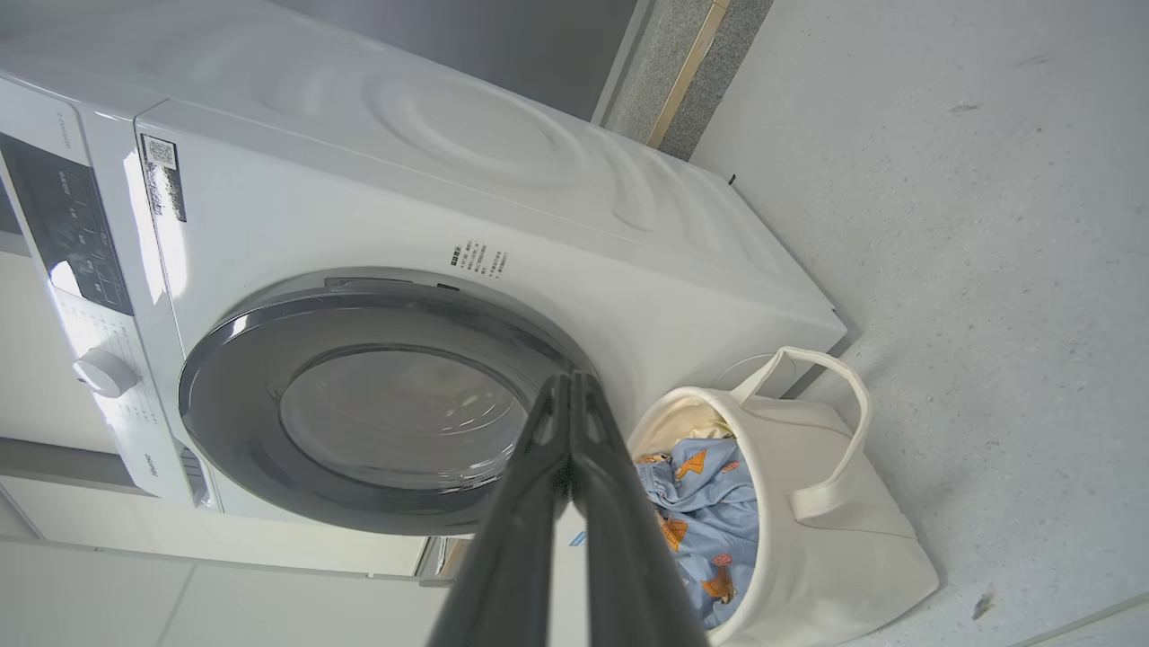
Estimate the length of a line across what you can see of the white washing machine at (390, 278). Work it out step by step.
Real size ≈ 67.5 cm
Edges: (306, 518), (463, 74)
Size in pixels = √((463 - 306)² + (518 - 74)²) = 471 px
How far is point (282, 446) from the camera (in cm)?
56.1
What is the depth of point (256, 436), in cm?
53.0
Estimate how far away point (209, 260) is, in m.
0.385
